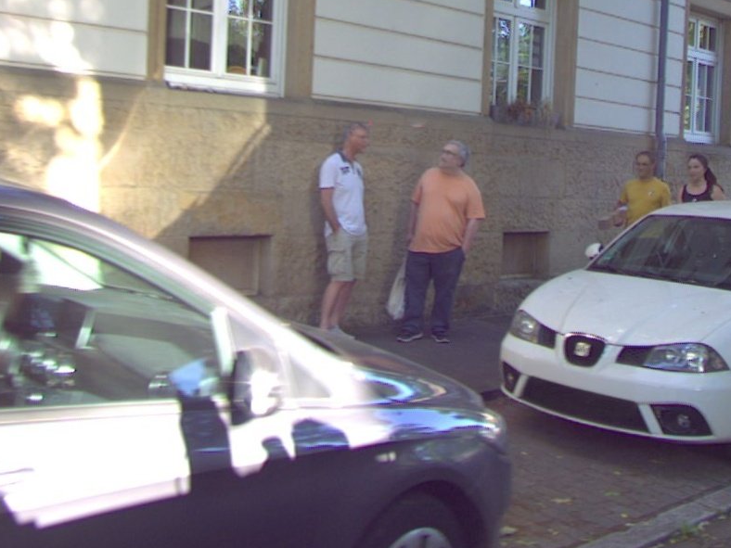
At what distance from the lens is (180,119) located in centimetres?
690

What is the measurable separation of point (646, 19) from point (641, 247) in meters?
5.64

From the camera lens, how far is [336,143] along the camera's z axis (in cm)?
797

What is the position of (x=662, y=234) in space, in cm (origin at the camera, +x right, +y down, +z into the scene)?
(208, -28, 652)

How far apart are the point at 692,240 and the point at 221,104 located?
3.82 metres

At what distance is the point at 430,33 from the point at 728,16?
622cm

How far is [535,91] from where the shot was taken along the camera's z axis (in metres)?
10.5

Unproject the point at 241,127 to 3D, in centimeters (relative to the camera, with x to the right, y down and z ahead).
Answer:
(-100, -113, 730)

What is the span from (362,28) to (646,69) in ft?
15.2

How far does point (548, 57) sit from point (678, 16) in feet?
8.04

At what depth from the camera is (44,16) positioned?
617 centimetres

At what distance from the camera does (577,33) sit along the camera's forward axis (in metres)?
10.2

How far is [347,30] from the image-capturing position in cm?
798

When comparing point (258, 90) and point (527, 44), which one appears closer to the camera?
point (258, 90)

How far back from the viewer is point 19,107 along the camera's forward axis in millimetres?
6075

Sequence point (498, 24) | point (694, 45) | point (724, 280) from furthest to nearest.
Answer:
point (694, 45), point (498, 24), point (724, 280)

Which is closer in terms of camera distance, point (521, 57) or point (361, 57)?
point (361, 57)

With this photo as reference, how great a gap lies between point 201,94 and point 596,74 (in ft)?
17.6

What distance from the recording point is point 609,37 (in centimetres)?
1062

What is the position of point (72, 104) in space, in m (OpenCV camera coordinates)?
(-2.04, -1.14, 6.31)

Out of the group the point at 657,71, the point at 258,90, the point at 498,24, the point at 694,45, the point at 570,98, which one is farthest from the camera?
the point at 694,45

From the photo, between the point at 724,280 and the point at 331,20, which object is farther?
the point at 331,20

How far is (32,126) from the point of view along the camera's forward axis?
6.13 meters
